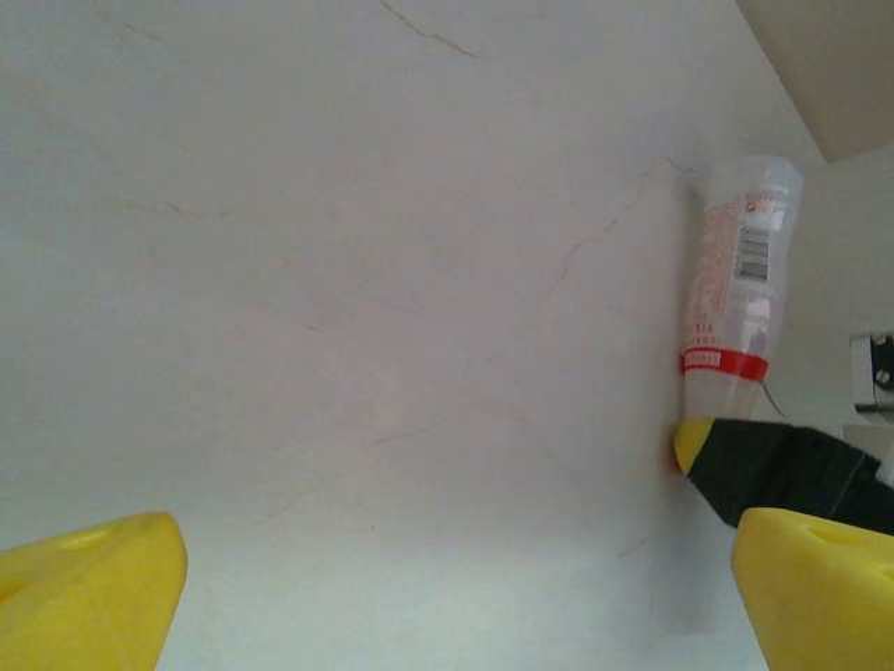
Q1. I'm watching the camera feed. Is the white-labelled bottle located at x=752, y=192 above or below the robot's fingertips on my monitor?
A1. Above.

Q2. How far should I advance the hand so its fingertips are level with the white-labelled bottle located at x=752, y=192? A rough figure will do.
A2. 28 centimeters.

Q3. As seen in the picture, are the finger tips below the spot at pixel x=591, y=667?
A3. No.

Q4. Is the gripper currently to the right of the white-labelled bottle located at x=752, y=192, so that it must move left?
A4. No.

